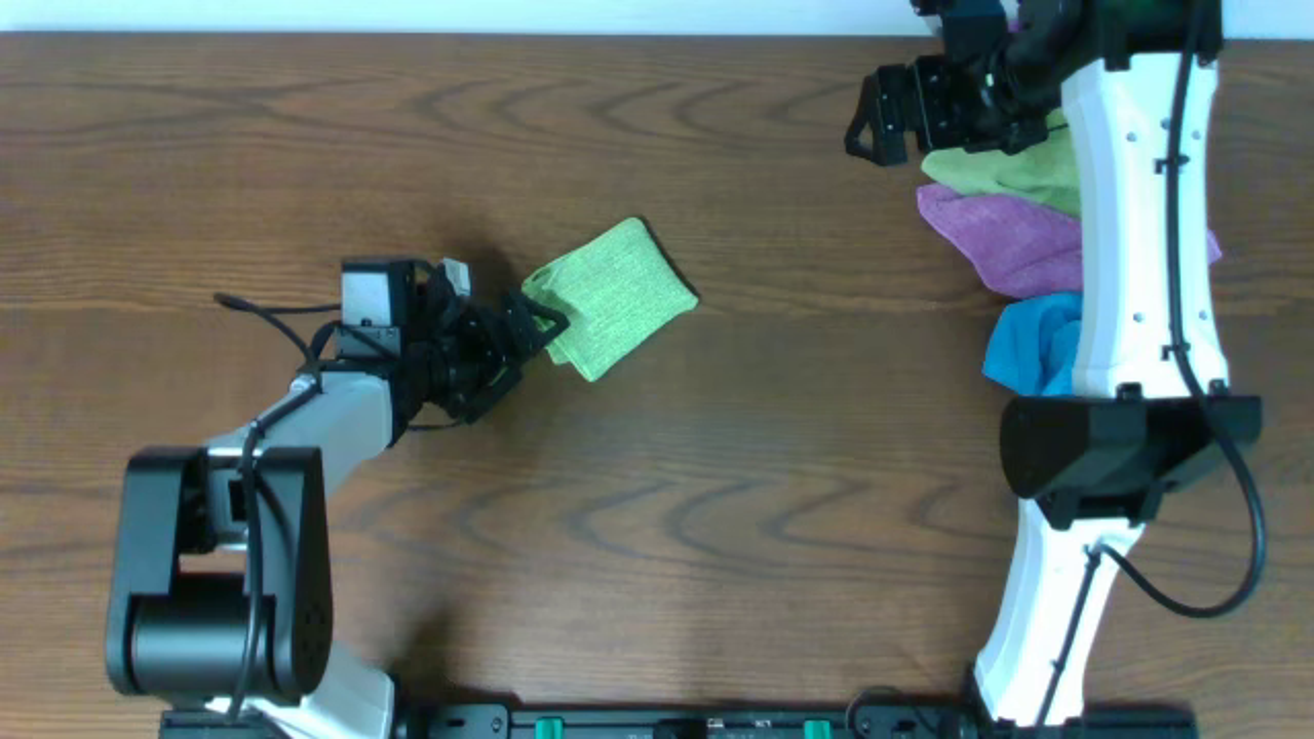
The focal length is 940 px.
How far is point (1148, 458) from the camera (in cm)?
53.9
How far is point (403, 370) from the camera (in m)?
0.709
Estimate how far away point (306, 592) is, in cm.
47.2
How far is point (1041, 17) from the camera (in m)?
0.511
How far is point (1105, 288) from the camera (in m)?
0.504
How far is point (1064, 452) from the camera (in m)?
0.511
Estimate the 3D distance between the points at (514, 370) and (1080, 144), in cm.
48.8
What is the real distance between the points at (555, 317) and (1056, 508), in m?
0.477
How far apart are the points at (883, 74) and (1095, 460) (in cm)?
30.9
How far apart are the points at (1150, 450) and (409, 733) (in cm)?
54.7
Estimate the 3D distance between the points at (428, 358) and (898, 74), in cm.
42.9
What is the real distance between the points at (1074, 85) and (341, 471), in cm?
48.6
